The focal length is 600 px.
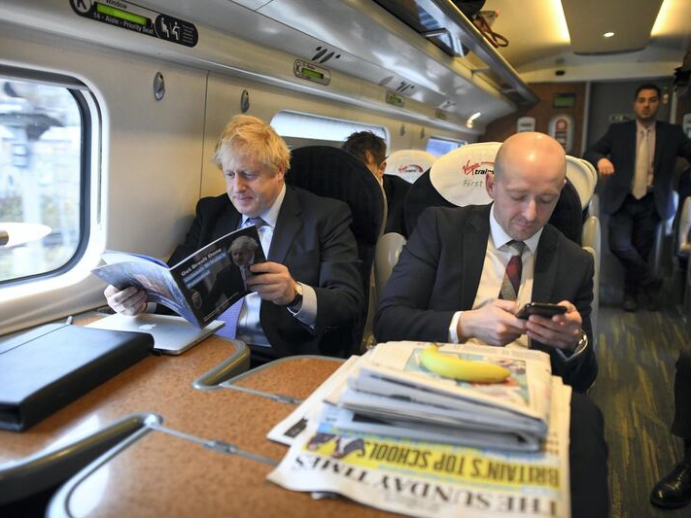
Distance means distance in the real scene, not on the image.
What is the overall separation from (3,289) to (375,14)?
2334mm

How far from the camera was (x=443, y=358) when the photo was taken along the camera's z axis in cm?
128

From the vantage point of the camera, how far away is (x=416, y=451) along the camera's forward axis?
3.63 ft

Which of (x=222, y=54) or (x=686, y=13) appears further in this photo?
(x=686, y=13)

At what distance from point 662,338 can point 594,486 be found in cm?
446

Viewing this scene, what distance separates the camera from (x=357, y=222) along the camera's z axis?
8.72 ft

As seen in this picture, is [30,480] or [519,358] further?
[519,358]

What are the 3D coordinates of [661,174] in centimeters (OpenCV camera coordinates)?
(305, -82, 590)

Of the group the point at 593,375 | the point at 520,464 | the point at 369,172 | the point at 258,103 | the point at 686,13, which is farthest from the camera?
the point at 686,13

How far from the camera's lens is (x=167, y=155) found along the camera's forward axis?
2.74 meters

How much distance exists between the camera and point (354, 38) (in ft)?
11.8

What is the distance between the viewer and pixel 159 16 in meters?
2.34

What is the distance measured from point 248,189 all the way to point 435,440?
1524 millimetres

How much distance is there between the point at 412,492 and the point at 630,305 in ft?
18.7

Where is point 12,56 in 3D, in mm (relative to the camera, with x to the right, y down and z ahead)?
(-1071, -650, 1913)

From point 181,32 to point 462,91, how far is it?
4.57 m

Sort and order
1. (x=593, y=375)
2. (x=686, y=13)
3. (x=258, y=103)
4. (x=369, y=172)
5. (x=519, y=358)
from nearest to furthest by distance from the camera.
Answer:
1. (x=519, y=358)
2. (x=593, y=375)
3. (x=369, y=172)
4. (x=258, y=103)
5. (x=686, y=13)

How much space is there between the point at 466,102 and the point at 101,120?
5.57 meters

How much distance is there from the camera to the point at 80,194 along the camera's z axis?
248cm

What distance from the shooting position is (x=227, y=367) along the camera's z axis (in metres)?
1.63

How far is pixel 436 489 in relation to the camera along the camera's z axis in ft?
3.31

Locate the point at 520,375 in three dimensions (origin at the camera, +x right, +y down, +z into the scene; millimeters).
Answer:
(365, 243, 1266)

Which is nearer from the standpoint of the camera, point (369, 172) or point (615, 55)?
point (369, 172)
